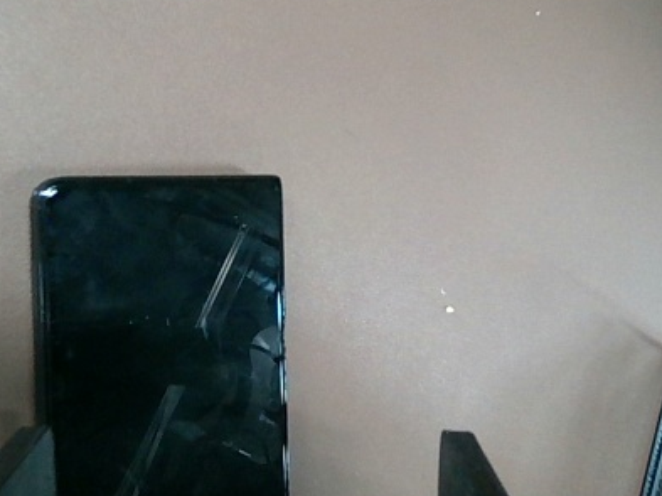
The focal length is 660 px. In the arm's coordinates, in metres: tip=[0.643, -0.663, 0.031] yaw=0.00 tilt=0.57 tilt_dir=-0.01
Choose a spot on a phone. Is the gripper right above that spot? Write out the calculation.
Phone: at (159, 270)
Where the gripper would land: (203, 409)
Offset right in the picture ~ -0.010 m
Offset up in the picture ~ 0.041 m
Picture right, in the arm's axes = (cos(yaw), sin(yaw)) = (cos(0.00), sin(0.00)) = (1.000, 0.000)
Picture up, in the arm's axes = (-sin(yaw), cos(yaw)) = (0.000, 1.000)
Move = offset right * picture right + offset up * picture up = -0.010 * (1.000, 0.000) + 0.041 * (0.000, 1.000) = (-0.010, 0.041) m
New position = tip + move = (0.643, -0.663) + (-0.010, 0.041) = (0.633, -0.622) m
Length of the move = sqrt((-0.010)**2 + 0.041**2) = 0.042 m
Lined up (within 0.02 m)? 0.042 >= 0.02, so no
